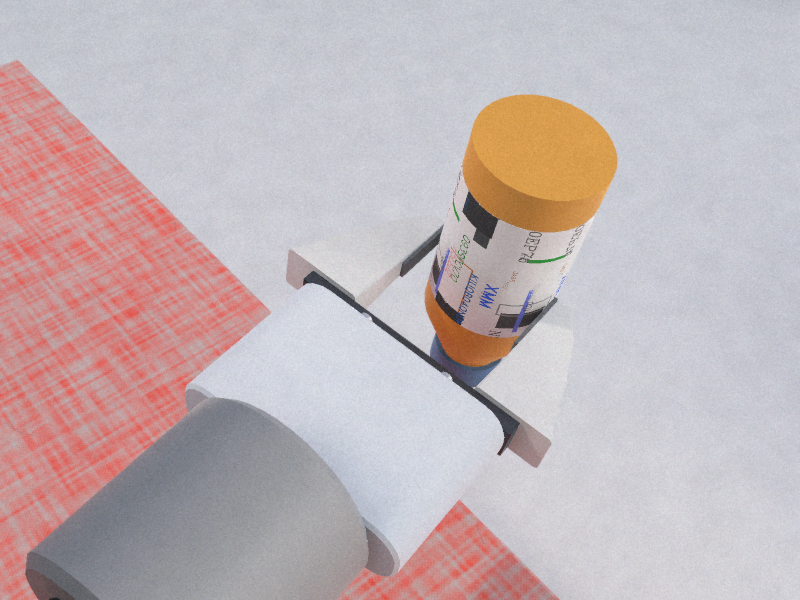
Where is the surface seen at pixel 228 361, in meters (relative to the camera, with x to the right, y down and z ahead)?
(-0.054, 0.019, 0.301)

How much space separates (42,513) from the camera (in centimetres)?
43.2

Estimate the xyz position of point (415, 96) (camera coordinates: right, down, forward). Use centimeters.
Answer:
(3.3, -43.6, 204.9)

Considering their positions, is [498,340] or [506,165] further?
[498,340]

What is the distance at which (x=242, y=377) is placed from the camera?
11.71 inches

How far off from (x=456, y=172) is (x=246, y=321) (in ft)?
4.574

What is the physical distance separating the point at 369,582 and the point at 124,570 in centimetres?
19.1

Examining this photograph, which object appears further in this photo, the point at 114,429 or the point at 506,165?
the point at 114,429

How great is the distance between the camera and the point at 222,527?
0.246 m

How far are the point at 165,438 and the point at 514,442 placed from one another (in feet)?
0.380

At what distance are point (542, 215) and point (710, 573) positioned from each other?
111.9 centimetres

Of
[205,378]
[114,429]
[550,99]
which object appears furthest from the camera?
[114,429]

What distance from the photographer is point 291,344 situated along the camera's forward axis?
0.308 m

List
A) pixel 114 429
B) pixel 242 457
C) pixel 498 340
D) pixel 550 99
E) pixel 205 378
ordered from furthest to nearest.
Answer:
pixel 114 429, pixel 498 340, pixel 550 99, pixel 205 378, pixel 242 457

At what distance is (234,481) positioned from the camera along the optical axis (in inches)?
9.97

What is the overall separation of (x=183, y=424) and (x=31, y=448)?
217 mm

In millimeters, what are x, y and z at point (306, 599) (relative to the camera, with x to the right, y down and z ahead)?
(-25, 81, 258)

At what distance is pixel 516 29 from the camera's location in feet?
7.350

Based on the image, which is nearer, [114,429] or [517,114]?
[517,114]

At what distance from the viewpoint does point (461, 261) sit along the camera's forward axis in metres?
0.333

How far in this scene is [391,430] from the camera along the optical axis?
29.5 centimetres

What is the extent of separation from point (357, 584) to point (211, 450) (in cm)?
17.3

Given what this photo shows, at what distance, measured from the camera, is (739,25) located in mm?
2257
